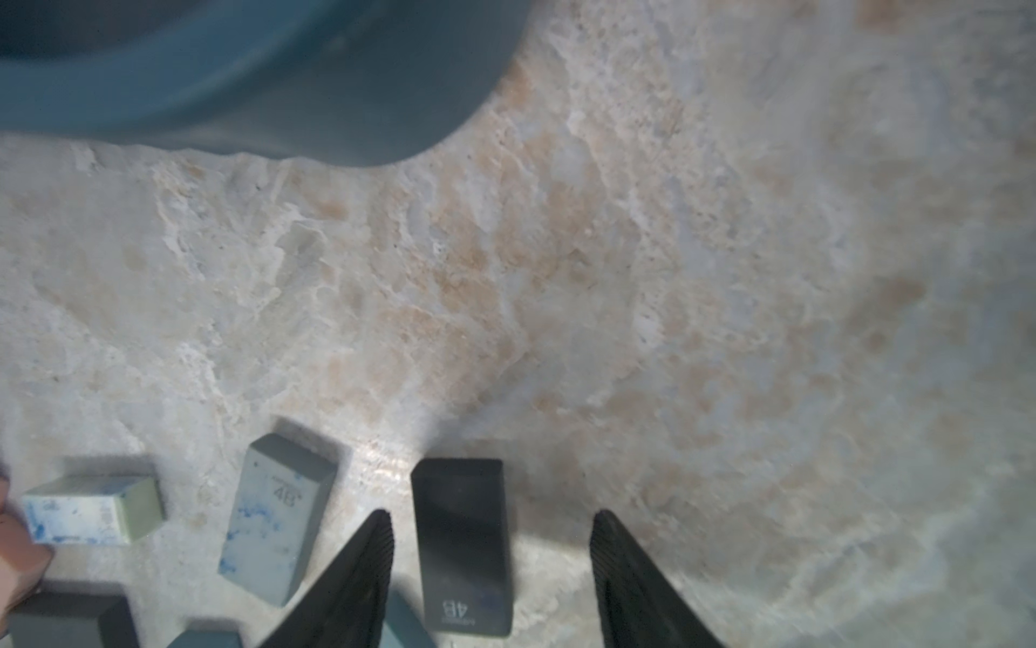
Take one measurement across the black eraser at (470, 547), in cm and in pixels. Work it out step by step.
Actual span ≈ 2.6 cm
Endpoints: (418, 552), (509, 544)
Span in the image = √((509 − 418)² + (552 − 544)²) = 91 px
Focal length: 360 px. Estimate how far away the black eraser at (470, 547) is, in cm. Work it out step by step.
Depth = focal length × actual span / span in the image = 360 × 2.6 / 91 = 10.3 cm
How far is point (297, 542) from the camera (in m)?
0.107
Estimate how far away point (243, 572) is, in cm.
11.2
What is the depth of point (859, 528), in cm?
9.0
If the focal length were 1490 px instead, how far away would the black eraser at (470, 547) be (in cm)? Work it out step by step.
Depth = focal length × actual span / span in the image = 1490 × 2.6 / 91 = 42.6 cm
